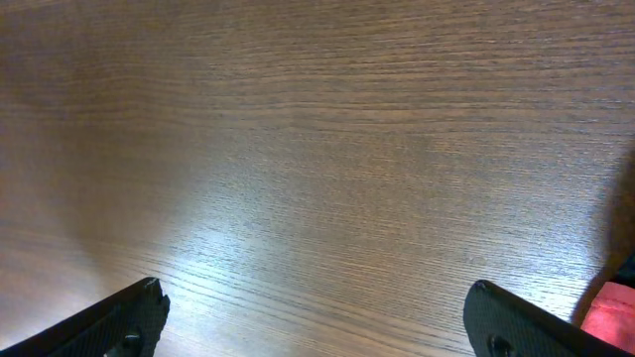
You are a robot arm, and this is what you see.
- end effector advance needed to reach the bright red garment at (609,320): 6 centimetres.
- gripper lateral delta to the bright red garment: 16 centimetres to the right.
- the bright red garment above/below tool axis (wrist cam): 7 centimetres down.
